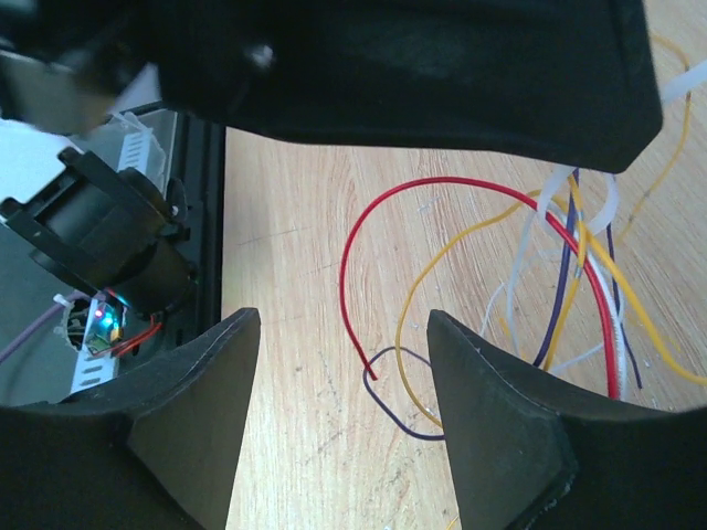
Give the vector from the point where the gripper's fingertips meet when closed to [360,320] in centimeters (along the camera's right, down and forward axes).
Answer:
(1.0, 2.5, 20.2)

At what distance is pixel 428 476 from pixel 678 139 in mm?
360

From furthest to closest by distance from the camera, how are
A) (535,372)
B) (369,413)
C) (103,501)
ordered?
(369,413) > (535,372) > (103,501)

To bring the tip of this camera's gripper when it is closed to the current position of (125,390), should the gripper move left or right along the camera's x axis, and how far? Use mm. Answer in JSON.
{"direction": "left", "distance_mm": 36}

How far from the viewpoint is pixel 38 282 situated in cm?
44.9

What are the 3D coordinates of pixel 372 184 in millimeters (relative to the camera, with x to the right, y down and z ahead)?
(17, -81, 427)

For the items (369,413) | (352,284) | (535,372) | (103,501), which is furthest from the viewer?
(352,284)

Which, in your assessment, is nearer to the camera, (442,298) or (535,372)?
(535,372)

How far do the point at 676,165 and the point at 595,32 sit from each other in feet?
1.265

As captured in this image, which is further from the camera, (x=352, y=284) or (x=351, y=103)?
(x=352, y=284)

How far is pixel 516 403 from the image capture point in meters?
0.071

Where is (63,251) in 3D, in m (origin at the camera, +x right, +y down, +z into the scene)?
(-0.186, -0.010, 0.273)

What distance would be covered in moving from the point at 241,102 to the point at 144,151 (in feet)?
1.740

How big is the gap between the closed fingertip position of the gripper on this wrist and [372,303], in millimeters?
209

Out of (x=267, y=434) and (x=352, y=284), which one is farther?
(x=352, y=284)

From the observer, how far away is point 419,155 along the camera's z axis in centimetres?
43.5

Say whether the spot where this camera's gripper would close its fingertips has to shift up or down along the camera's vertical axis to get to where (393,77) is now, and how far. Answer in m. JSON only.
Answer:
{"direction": "up", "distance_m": 0.050}

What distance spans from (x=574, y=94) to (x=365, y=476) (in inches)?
10.85

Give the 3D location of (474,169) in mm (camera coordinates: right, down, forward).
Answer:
(112, -93, 410)

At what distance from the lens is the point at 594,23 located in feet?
0.217

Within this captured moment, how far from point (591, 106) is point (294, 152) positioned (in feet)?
1.399

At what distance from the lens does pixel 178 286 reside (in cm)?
37.1

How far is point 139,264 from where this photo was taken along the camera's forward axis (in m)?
0.332

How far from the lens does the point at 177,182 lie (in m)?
0.425

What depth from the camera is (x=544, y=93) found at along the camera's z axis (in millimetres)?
74

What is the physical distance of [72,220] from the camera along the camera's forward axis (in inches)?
10.88

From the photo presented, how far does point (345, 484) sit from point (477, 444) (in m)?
0.227
